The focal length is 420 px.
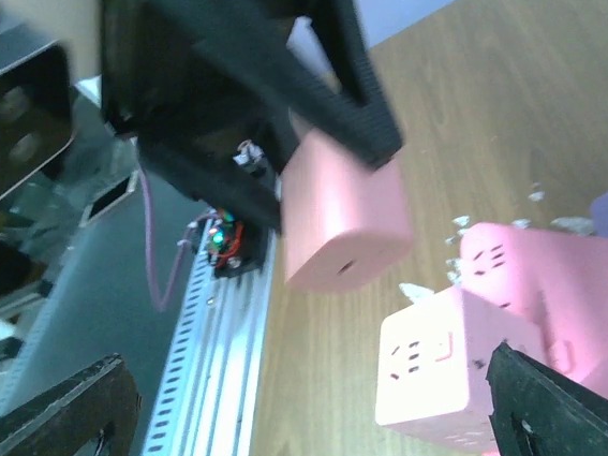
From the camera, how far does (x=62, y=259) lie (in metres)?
0.829

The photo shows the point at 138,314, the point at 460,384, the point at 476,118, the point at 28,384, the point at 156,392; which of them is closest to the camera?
the point at 460,384

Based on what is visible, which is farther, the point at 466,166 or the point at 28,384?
the point at 28,384

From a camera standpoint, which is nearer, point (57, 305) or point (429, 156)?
point (429, 156)

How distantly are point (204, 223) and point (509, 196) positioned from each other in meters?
0.392

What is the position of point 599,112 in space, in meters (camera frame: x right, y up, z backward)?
(0.236, 0.093, -0.328)

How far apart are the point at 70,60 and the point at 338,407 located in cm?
27.3

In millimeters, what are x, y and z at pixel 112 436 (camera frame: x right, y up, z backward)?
(-41, -44, -88)

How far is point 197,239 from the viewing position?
1.864ft

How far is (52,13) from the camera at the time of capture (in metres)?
0.119

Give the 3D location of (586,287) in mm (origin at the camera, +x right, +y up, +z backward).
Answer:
(142, -30, -207)

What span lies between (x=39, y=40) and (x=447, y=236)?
0.302 metres

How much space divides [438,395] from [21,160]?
0.178m

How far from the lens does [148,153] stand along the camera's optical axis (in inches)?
5.93

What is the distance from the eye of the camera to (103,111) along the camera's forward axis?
0.168m

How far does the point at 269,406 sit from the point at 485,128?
31.4cm

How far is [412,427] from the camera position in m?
0.193

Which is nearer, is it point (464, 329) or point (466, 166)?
point (464, 329)

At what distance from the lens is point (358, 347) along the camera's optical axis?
32.8 cm

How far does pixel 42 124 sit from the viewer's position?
0.130 metres

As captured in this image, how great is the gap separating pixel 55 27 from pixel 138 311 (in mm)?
479

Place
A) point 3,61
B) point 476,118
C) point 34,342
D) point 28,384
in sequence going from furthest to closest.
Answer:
point 34,342, point 28,384, point 476,118, point 3,61

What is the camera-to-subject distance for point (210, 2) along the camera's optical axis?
103 mm
